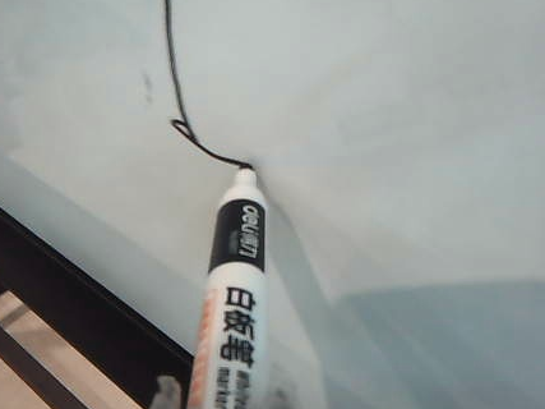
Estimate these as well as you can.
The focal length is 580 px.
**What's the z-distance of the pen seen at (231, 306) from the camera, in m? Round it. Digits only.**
0.11

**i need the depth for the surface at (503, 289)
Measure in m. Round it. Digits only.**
0.15

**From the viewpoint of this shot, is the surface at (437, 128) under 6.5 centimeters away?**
No.

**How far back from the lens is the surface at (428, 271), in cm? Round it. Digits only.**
17

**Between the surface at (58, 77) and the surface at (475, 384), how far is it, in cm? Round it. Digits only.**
21

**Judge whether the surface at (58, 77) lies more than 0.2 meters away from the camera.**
Yes.

